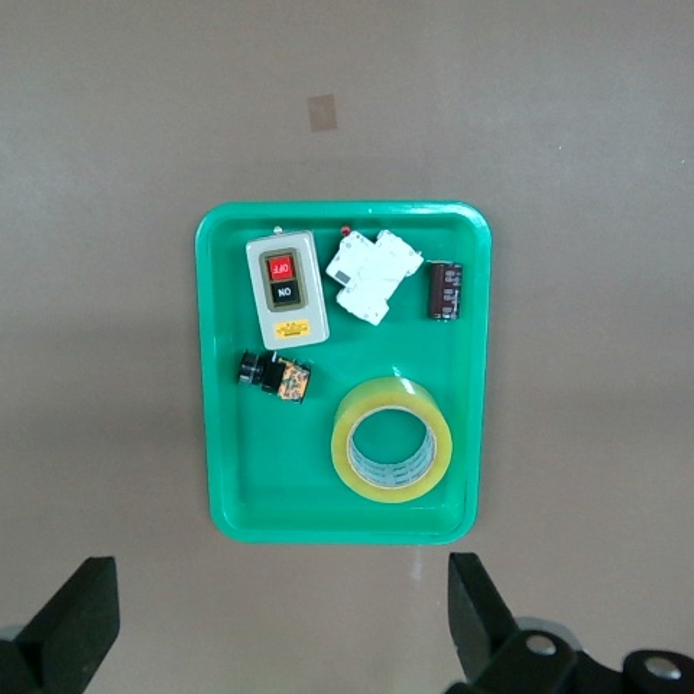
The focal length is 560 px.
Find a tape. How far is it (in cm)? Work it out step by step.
Position in the image: (389, 483)
Edges: (391, 376), (391, 502)
Apparent size = 502 - 376 = 126 px
Actual size ≈ 11.8 cm
Distance = focal length * actual size / apparent size = 560 * 11.8 / 126 = 52.4 cm
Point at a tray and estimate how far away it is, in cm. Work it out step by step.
Position in the image: (276, 490)
Edges: (342, 201), (342, 541)
Apparent size = 541 - 201 = 340 px
Actual size ≈ 33.1 cm
Distance = focal length * actual size / apparent size = 560 * 33.1 / 340 = 54.5 cm
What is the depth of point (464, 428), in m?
0.54
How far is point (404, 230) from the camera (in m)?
0.52
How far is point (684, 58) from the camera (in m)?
0.48
